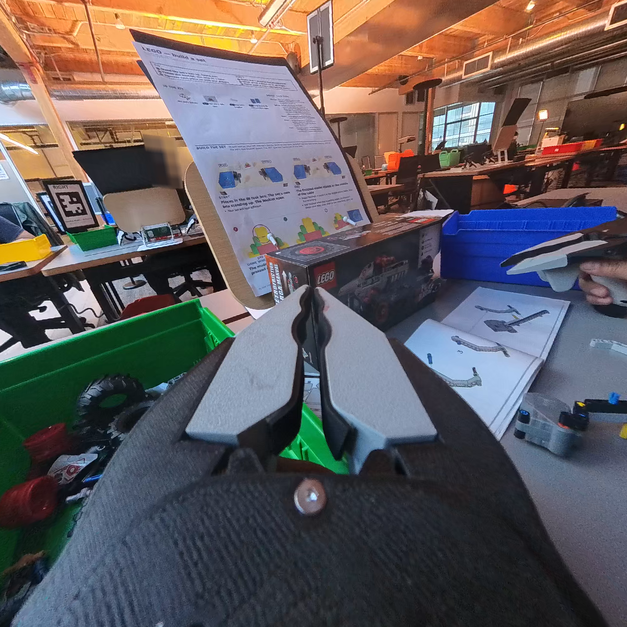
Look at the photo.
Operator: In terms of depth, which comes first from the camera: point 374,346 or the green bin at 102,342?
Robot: Point 374,346
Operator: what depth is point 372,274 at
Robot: 33.8 cm
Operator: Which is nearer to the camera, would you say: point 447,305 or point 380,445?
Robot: Point 380,445
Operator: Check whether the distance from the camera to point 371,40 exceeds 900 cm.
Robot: No
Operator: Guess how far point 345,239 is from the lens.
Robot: 35.7 cm
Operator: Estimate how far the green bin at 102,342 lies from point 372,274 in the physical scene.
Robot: 31.8 cm
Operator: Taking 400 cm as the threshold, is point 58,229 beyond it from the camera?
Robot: No
